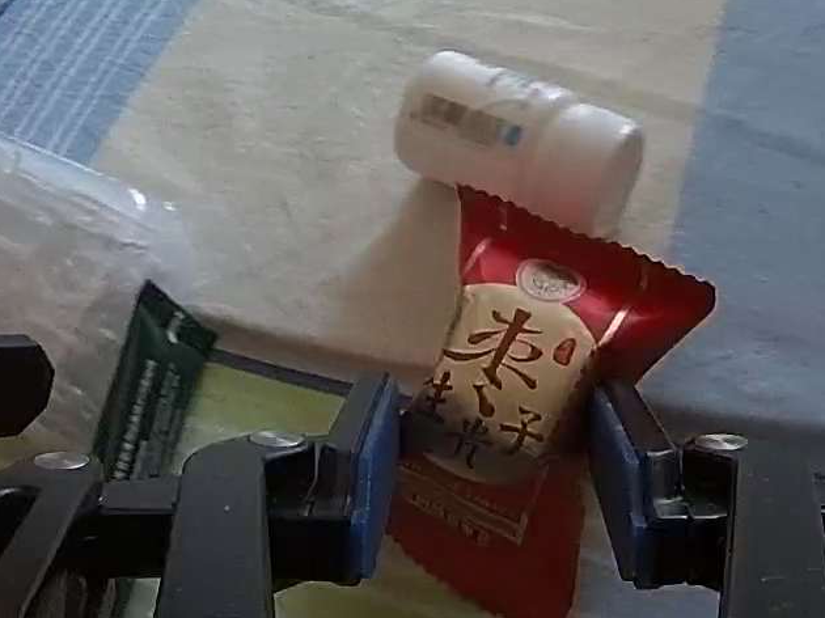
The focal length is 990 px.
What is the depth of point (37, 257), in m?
0.189
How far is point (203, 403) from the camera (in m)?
0.192
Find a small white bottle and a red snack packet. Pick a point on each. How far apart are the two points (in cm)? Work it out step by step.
Small white bottle: at (470, 125), depth ≈ 19.3 cm
Red snack packet: at (558, 313), depth ≈ 13.2 cm
Offset in the image plane ≈ 3.1 cm
Depth offset = 19.3 - 13.2 = 6.1 cm
Straight-line distance = sqrt(offset in the image plane^2 + depth offset^2) = sqrt(3.1^2 + 6.1^2) = 6.8 cm
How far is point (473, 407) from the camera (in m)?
0.130
